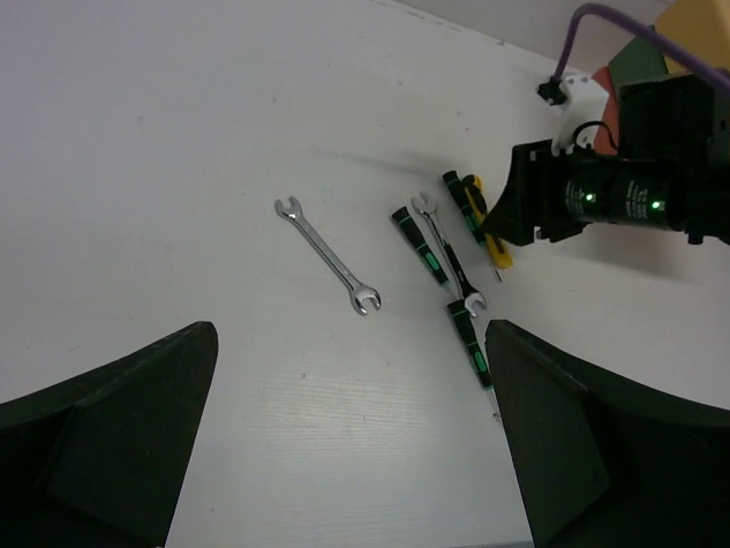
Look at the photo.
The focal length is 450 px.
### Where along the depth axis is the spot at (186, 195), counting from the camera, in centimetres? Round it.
The depth is 41 centimetres.

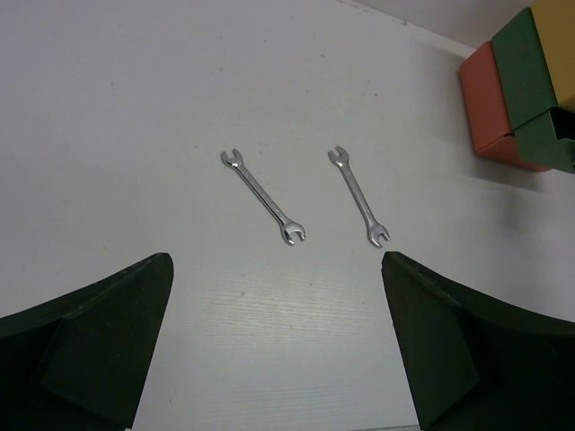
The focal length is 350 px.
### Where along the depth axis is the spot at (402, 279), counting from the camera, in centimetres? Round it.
The depth is 13 centimetres.

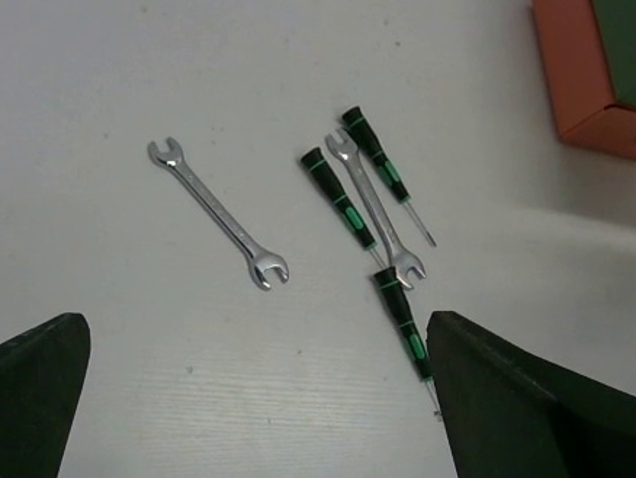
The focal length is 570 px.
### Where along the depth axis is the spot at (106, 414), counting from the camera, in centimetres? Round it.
The depth is 35 centimetres.

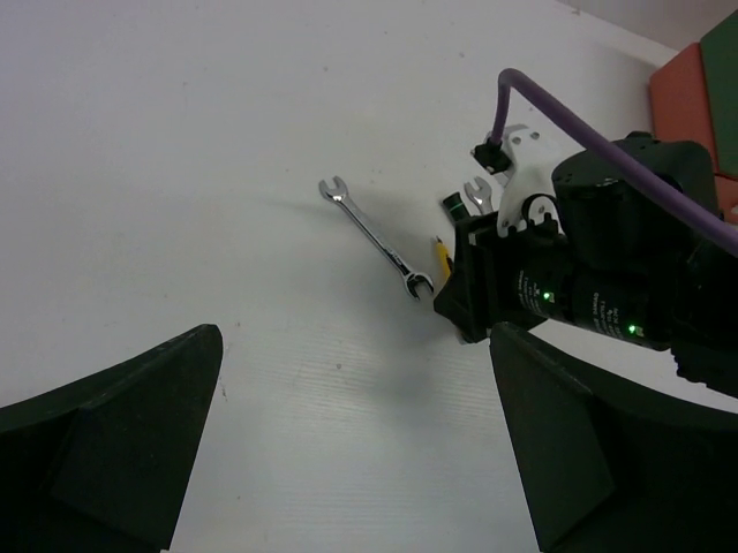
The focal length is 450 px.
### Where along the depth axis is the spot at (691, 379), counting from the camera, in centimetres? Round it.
The depth is 23 centimetres.

